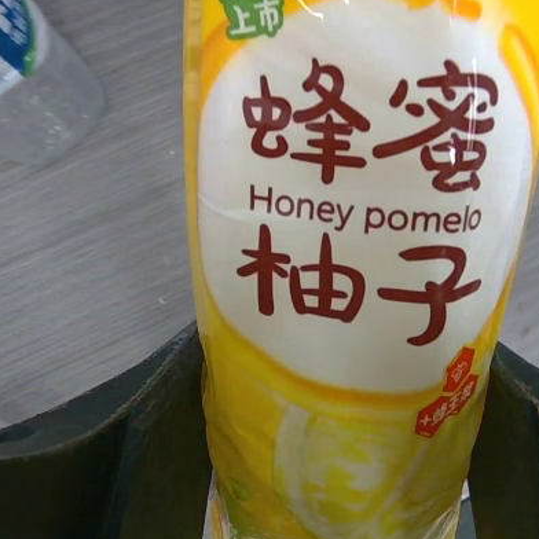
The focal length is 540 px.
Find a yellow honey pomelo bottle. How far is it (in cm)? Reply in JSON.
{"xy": [370, 87], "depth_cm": 6.6}
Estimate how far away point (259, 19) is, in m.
0.07
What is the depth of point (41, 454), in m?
0.06
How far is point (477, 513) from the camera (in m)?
0.12
